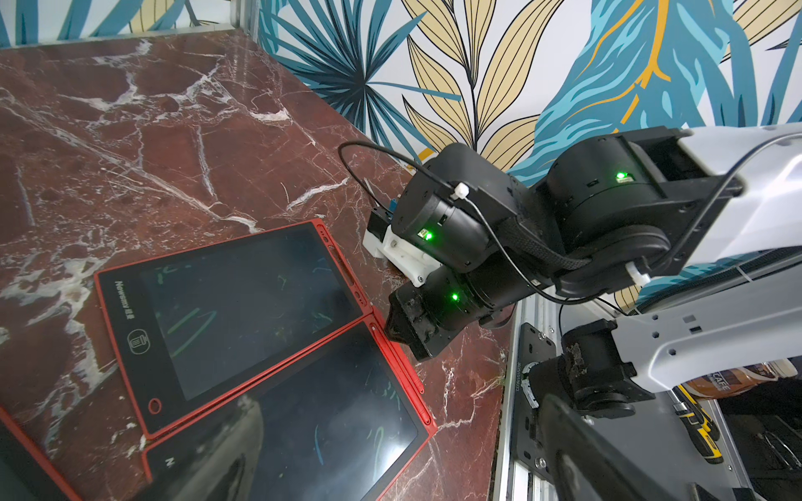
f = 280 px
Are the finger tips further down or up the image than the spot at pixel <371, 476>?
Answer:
up
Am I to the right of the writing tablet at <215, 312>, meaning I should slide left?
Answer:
yes
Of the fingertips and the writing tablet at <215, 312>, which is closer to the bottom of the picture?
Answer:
the fingertips
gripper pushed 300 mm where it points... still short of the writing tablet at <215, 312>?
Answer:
no
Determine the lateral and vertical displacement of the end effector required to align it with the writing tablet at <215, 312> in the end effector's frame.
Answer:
left 180 mm, then down 87 mm
